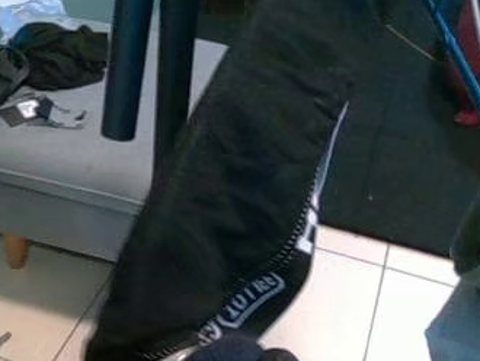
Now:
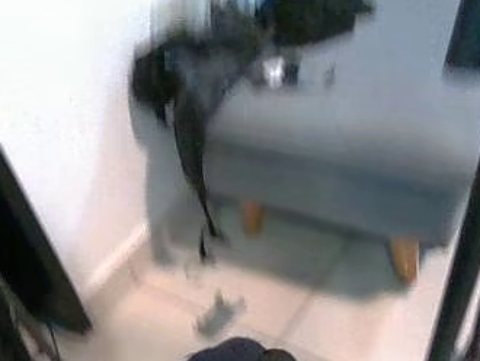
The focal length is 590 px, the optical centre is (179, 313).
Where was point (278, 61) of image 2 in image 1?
[31, 102]
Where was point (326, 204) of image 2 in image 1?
[83, 238]
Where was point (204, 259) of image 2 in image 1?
out of view
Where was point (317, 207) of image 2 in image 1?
[75, 241]
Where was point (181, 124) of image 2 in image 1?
out of view
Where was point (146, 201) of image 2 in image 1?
out of view
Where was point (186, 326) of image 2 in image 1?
out of view
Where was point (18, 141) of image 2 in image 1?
out of view
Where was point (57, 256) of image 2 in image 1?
out of view
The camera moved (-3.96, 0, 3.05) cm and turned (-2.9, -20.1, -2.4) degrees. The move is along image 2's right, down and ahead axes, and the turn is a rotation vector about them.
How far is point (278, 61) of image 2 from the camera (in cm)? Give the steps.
Same point in image 1: (31, 102)
Lens distortion: small
Corrected for the turn = (31, 102) rotated by (2.9, 20.1, 2.4) degrees = (250, 71)
Shift in x = 250 - 278 = -28 px
Pixels from centre = 250 - 179 = 71 px
Depth = (focal length · move right - pixels from centre · move ahead) / shift = (590 · (-3.96) - 71 · 3.05) / (-28) = (-2336.4 - 216.55) / (-28) = -2552.95 / (-28) = 91.2 cm
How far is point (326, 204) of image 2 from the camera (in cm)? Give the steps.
Same point in image 1: (83, 238)
Lens distortion: small
Corrected for the turn = (83, 238) rotated by (2.9, 20.1, 2.4) degrees = (296, 207)
Shift in x = 296 - 326 = -30 px
Pixels from centre = 296 - 179 = 117 px
Depth = (focal length · move right - pixels from centre · move ahead) / shift = (590 · (-3.96) - 117 · 3.05) / (-30) = (-2336.4 - 356.85) / (-30) = -2693.25 / (-30) = 89.8 cm
